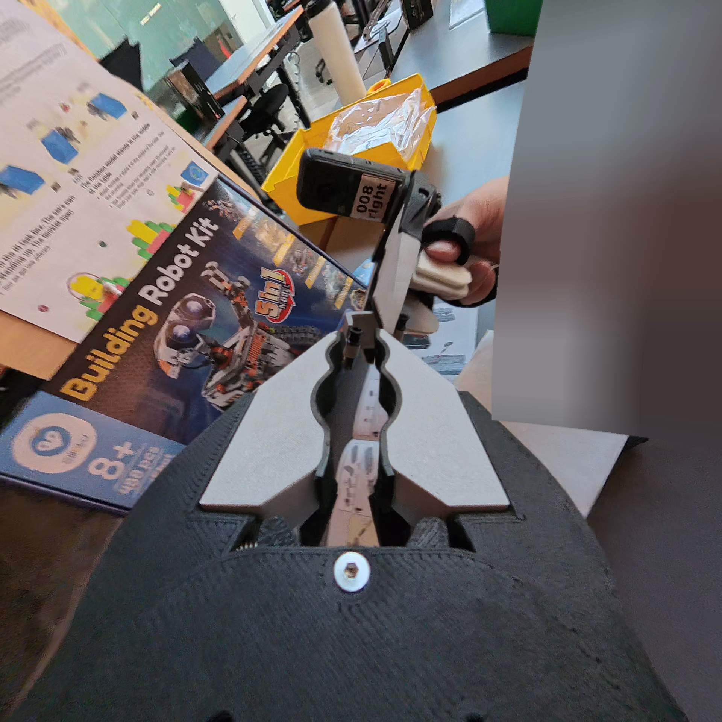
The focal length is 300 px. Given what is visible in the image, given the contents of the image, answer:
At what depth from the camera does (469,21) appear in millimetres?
770

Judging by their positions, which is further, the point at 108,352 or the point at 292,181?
the point at 292,181

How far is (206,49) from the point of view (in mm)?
2503

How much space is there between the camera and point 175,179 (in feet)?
1.23

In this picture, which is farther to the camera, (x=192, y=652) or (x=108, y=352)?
(x=108, y=352)

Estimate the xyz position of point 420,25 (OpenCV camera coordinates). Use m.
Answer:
(0.182, -1.024, 0.923)

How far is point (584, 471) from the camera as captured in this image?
0.22 meters

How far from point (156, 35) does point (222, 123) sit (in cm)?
383.2

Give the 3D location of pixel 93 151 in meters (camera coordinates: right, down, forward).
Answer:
(-0.285, -0.223, 0.323)

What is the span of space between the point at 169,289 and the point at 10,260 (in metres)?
0.14

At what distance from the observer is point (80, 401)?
240 mm

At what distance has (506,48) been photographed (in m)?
0.61

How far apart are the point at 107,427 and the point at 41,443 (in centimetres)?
3.8

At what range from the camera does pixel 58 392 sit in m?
0.23

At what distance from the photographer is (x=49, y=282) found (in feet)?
0.95

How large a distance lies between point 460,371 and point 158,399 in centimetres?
28.1

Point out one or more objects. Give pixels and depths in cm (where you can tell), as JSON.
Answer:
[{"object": "small black pin", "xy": [351, 346]}, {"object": "grey table", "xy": [469, 156], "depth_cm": 51.9}, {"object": "blank white sheet", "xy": [554, 461], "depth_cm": 22.9}, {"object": "printed sheet", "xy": [78, 176], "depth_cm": 31.2}, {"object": "blue robot kit box", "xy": [195, 312], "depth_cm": 29.0}, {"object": "yellow bin", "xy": [297, 176]}]

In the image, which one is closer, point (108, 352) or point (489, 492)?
point (489, 492)
